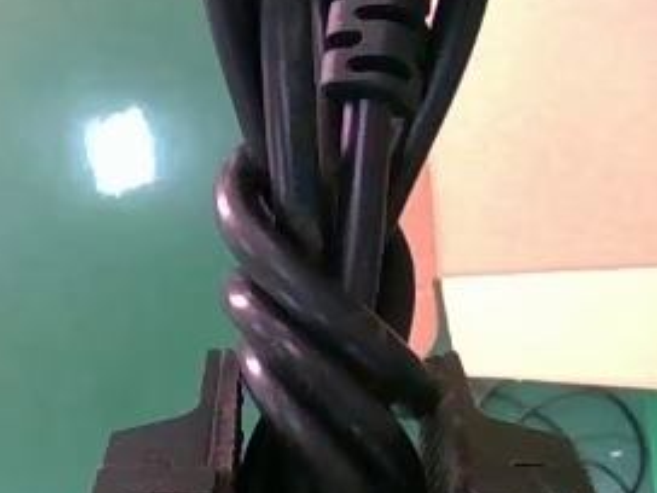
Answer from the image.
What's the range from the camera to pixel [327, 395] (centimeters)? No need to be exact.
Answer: 14 centimeters
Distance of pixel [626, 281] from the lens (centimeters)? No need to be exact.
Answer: 43 centimeters
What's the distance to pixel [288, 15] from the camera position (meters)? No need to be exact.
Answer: 0.15 meters
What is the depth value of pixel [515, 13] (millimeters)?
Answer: 471 millimeters
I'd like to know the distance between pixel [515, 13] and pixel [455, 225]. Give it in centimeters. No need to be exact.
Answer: 10 centimeters
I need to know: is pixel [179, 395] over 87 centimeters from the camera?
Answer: No
